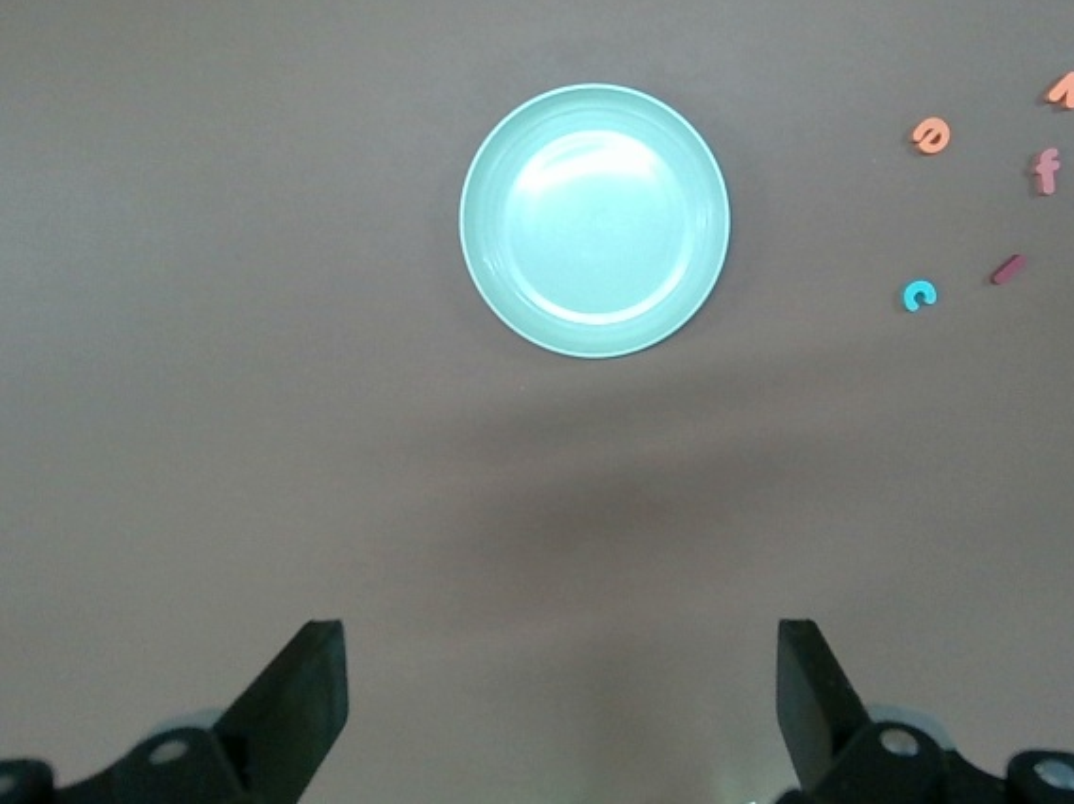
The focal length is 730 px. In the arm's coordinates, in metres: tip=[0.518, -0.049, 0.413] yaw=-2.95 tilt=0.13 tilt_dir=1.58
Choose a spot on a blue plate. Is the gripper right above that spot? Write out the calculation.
Blue plate: pixel (593, 195)
Going straight down, the gripper lands at: (608, 328)
Error right in the image ≈ -0.010 m
Error up in the image ≈ 0.101 m
Image right, in the arm's axes = (cos(yaw), sin(yaw)) = (cos(-2.95), sin(-2.95)) = (-0.982, -0.190)
Image up, in the arm's axes = (-sin(yaw), cos(yaw)) = (0.190, -0.982)
Move = error right × image right + error up × image up = -0.010 × (-0.982, -0.190) + 0.101 × (0.190, -0.982) = (0.029, -0.097) m
New position = tip + move = (0.518, -0.049) + (0.029, -0.097) = (0.547, -0.146) m
Length of the move = √(0.029² + (-0.097)²) = 0.101 m
Lined up (within 0.02 m)? 0.101 ≥ 0.02, so no
